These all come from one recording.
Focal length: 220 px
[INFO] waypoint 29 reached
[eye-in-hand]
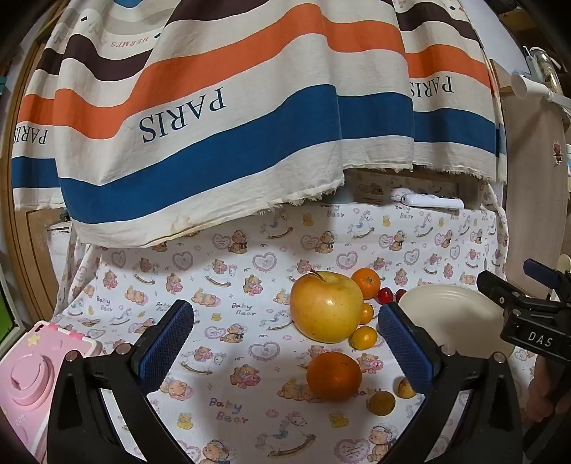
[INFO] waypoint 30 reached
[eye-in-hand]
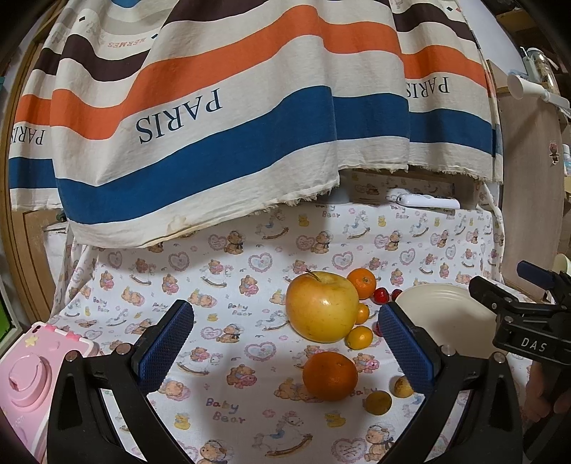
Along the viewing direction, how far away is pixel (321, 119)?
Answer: 19.8 centimetres
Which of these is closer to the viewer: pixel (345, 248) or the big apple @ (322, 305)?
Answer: the big apple @ (322, 305)
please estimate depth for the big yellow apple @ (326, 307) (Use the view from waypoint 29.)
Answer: 21.6 centimetres
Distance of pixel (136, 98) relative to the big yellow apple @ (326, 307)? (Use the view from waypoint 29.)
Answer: 35.1 centimetres
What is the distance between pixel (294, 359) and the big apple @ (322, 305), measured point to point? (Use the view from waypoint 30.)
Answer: 6.9 centimetres
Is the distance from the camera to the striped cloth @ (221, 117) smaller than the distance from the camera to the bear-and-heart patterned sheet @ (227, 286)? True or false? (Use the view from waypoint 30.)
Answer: true
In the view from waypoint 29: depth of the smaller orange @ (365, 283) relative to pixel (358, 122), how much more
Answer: 5.2 centimetres
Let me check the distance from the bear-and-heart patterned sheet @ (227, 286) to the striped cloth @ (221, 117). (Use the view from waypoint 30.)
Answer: 24.7 centimetres
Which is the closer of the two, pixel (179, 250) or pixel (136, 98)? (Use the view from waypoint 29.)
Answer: pixel (136, 98)
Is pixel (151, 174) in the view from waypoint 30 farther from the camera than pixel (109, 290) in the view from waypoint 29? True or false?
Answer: false
